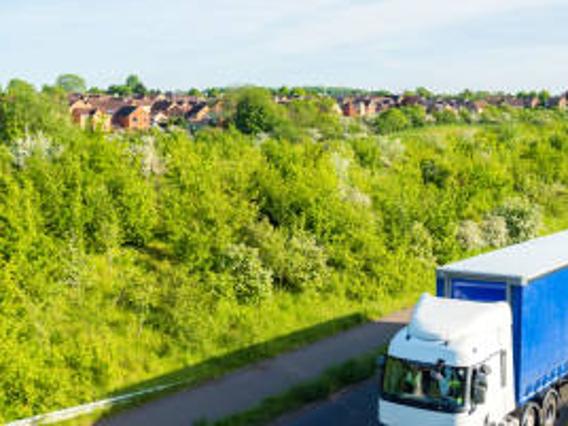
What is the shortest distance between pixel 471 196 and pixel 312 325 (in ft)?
58.0

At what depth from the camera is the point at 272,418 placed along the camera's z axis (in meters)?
17.5

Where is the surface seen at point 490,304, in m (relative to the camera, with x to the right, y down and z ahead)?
(3.98, 1.76, 14.25)

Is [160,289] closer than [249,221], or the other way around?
[160,289]

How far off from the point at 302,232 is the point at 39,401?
13.2 metres

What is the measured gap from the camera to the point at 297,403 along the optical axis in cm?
1822

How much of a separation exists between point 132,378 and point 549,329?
1055 cm

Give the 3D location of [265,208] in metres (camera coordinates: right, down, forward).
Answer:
(-0.71, -0.14, 29.51)

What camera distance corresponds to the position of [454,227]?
33.2m

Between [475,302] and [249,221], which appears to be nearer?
[475,302]

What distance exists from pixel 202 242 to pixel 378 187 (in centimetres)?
1186

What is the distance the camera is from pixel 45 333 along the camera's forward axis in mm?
19187

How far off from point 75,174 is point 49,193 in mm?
1388

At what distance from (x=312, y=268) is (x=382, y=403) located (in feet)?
43.6

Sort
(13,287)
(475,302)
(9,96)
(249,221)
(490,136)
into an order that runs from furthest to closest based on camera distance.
(9,96), (490,136), (249,221), (13,287), (475,302)

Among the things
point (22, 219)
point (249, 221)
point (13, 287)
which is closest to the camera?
point (13, 287)

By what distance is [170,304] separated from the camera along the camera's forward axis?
73.0ft

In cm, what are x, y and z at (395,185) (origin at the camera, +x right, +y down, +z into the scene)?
(522, -126, 3499)

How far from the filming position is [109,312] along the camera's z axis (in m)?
22.4

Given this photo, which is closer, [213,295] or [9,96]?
[213,295]

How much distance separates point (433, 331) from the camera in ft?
44.2

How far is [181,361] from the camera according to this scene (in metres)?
20.8

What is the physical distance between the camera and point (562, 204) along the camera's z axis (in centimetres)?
4565
